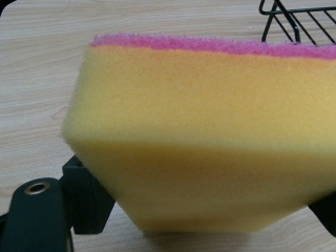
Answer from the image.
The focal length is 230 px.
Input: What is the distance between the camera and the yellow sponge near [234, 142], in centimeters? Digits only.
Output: 3.9
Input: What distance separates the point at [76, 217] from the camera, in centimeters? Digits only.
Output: 7.6
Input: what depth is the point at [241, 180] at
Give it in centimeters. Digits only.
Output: 5.2
